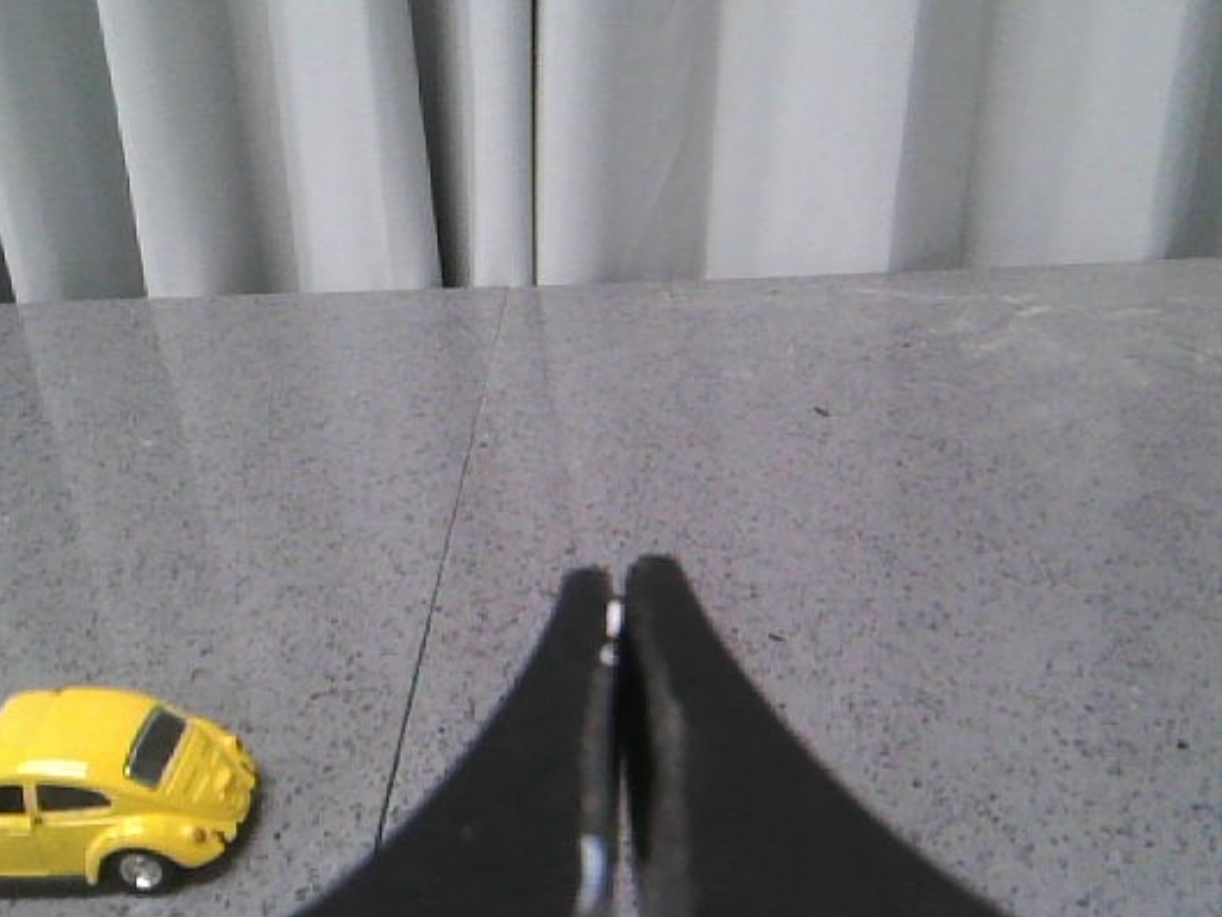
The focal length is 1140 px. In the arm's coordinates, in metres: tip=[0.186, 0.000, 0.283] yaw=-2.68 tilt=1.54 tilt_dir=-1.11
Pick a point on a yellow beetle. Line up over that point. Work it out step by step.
Yellow beetle: at (89, 781)
Going straight down, the gripper lands: below the picture
Offset right in the picture ≈ -0.157 m
Offset up in the picture ≈ 0.141 m
Picture right, in the arm's axes = (cos(yaw), sin(yaw)) = (cos(-2.68), sin(-2.68)) = (-0.895, -0.445)
Picture up, in the arm's axes = (-sin(yaw), cos(yaw)) = (0.445, -0.895)
Move = offset right × picture right + offset up × picture up = -0.157 × (-0.895, -0.445) + 0.141 × (0.445, -0.895) = (0.203, -0.056) m
Target = tip + move = (0.186, 0.000) + (0.203, -0.056) = (0.389, -0.056) m
Length of the move = √(0.203² + (-0.056)²) = 0.211 m
Lined up to begin with (within 0.02 m)? 0.211 ≥ 0.02, so no
